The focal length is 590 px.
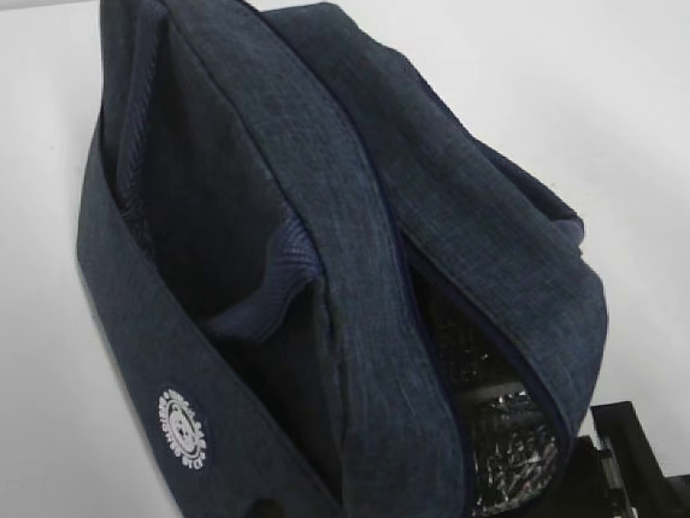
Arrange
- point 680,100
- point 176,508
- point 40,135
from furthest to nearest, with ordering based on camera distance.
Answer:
point 680,100 → point 40,135 → point 176,508

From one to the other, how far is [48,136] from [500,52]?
38.4 centimetres

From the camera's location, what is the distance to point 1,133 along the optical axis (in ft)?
1.233

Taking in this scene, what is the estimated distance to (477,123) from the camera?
0.468m

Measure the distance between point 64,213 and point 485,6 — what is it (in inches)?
17.70

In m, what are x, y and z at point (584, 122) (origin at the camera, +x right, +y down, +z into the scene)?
(0.201, -0.115, 0.494)

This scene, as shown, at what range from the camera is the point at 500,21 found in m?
0.576

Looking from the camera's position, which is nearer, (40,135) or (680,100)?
(40,135)

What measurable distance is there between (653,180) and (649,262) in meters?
0.091

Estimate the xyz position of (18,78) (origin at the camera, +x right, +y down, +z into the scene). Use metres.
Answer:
(-0.222, -0.123, 0.409)

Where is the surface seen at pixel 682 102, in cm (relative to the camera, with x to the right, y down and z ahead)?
(30.9, -14.3, 53.9)

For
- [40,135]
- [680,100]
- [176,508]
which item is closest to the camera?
[176,508]

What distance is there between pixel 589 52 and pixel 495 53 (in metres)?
0.103

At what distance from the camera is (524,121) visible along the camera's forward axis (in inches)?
18.95

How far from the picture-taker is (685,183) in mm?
464

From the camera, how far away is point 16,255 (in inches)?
12.74

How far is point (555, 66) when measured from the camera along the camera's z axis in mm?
541

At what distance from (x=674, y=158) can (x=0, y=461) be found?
50.2cm

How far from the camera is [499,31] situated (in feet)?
1.850

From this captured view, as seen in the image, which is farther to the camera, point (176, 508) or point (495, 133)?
point (495, 133)

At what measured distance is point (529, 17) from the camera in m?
0.591

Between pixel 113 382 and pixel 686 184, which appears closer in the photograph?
pixel 113 382

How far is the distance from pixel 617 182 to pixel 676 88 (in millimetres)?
179
